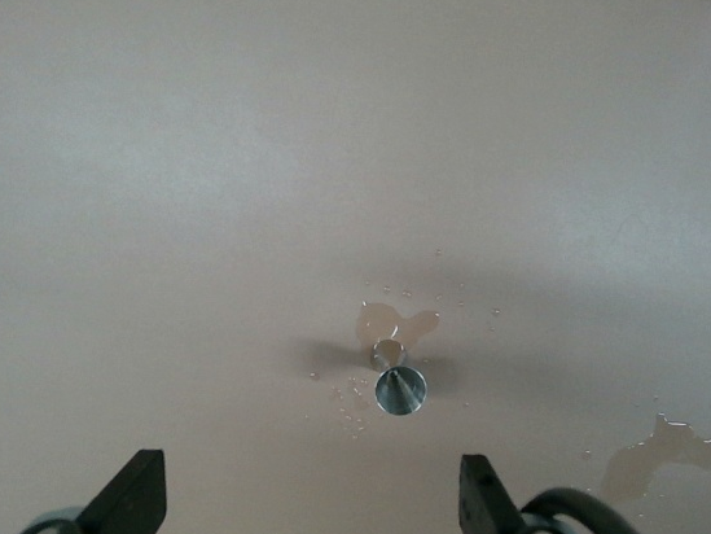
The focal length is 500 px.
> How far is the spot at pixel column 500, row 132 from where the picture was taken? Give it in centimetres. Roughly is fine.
~55cm
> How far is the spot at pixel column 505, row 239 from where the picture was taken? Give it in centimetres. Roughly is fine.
~56cm
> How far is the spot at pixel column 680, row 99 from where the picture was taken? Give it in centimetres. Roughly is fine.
~55cm
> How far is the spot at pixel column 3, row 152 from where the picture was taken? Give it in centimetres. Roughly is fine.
~54cm
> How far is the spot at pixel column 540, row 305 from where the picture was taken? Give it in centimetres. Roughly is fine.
~57cm
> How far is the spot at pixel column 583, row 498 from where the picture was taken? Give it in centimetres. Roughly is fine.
~57cm
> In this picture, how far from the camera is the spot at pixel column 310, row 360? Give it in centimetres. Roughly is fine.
~57cm
